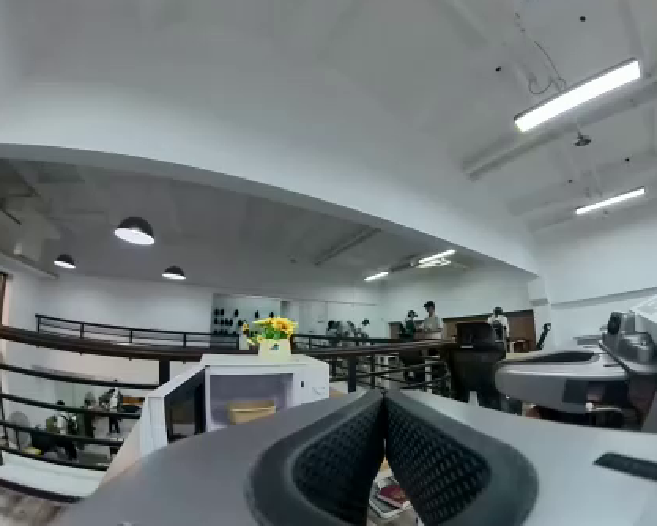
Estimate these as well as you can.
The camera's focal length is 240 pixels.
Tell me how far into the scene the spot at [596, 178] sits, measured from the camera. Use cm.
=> 203.1
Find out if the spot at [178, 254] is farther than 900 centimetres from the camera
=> No.
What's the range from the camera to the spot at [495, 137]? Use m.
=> 2.223
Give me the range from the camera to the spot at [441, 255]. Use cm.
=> 467.7
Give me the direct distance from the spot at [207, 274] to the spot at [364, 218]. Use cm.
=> 422.8
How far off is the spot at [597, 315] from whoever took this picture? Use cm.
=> 243.7
